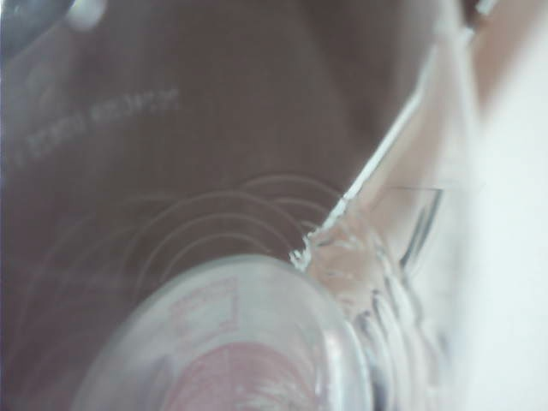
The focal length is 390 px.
| Euclidean the spot at pixel column 489, row 374–the spot at pixel column 497, row 100 (inches) | 12 |
| the spot at pixel column 476, row 349 depth estimate (inches) | 10 |
| the spot at pixel column 497, row 100 vs the spot at pixel column 491, row 221 depth delta (inches) | 4 |
| the spot at pixel column 502, row 314 camera range (inches) | 10 |
| distance the spot at pixel column 518, row 244 to the spot at pixel column 480, row 218 (inches) | 2 |
